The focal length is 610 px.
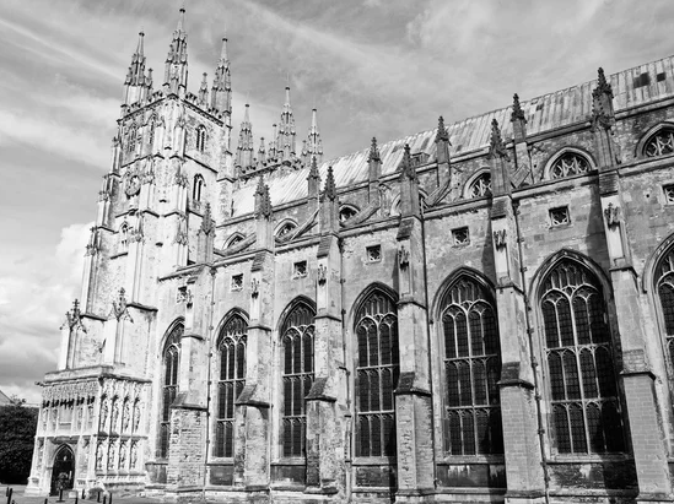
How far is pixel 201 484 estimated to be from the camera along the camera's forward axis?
3117 centimetres

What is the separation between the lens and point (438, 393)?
25277 mm

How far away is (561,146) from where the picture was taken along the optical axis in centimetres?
3080

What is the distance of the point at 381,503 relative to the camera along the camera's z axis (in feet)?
82.3

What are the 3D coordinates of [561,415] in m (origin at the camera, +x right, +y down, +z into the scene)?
(8.31, 6.04, 22.66)

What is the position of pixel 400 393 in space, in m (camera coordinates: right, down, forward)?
(2.53, 5.61, 24.28)

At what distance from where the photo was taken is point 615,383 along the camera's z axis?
859 inches

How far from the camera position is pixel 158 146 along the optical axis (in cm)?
4539

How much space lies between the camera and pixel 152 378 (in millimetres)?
37317

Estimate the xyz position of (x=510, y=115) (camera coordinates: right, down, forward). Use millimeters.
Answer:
(10309, -8117, 36686)

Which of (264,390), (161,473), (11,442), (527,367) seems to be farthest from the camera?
(11,442)

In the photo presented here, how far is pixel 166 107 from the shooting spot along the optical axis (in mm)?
46963

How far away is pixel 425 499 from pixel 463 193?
54.5 feet

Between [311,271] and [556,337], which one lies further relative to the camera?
[311,271]

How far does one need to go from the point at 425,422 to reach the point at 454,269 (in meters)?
6.52

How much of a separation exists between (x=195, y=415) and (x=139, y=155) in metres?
23.2

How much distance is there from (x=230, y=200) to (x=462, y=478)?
103 ft

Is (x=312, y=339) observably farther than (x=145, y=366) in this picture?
No

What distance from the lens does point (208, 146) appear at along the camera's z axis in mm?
49337

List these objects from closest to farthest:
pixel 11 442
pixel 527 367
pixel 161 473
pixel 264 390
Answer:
1. pixel 527 367
2. pixel 264 390
3. pixel 161 473
4. pixel 11 442

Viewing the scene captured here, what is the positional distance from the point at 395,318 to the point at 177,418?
13.0m

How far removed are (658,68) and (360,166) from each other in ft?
60.6

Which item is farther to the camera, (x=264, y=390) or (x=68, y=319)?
(x=68, y=319)
